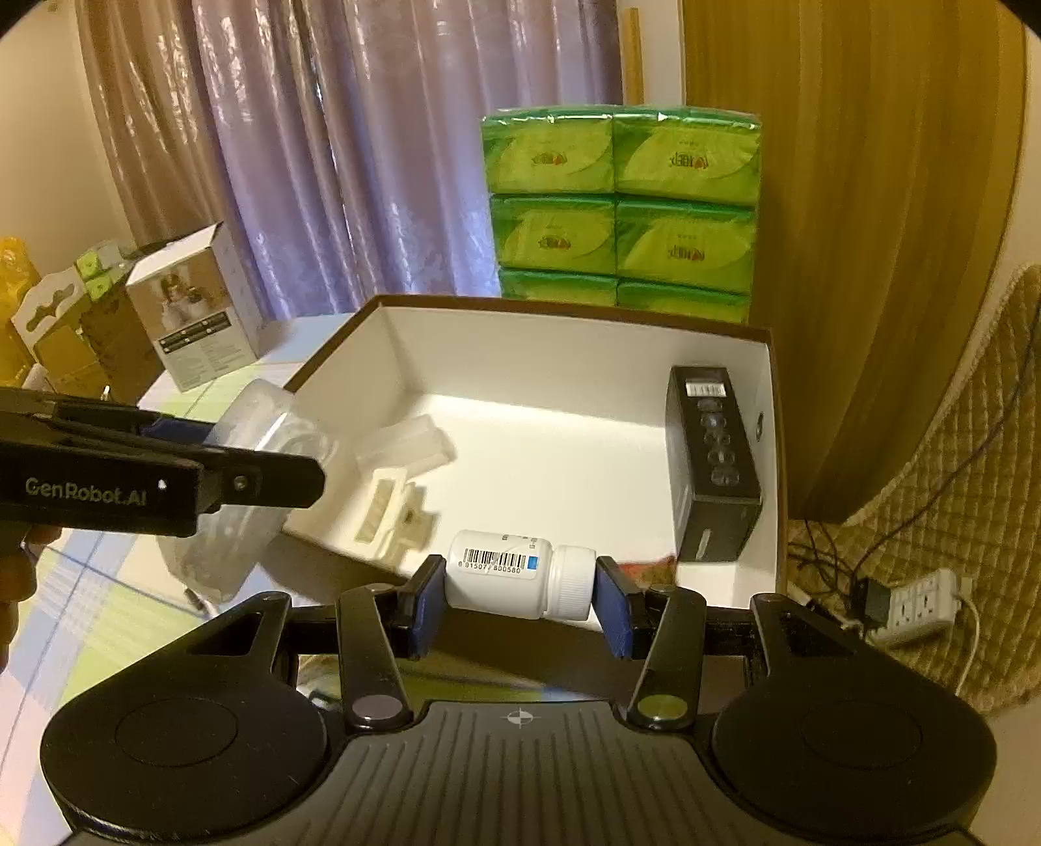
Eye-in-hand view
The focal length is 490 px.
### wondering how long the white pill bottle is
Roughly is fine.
approx. 0.04 m

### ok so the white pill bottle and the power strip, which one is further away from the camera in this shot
the power strip

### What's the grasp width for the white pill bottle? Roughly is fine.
approx. 0.02 m

